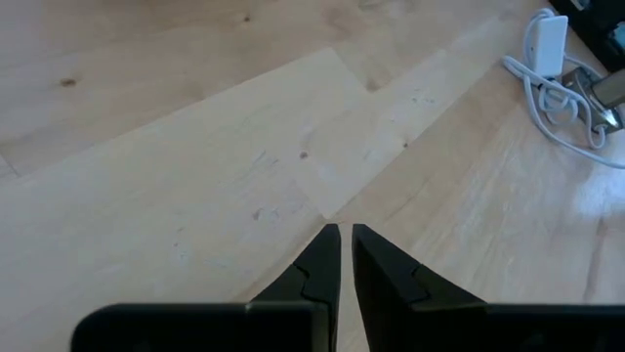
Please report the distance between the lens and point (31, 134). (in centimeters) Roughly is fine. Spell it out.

thirteen centimetres

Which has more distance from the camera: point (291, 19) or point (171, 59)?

point (291, 19)

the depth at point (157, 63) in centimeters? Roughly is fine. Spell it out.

seventeen centimetres

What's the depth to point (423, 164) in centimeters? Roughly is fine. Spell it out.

twenty-three centimetres

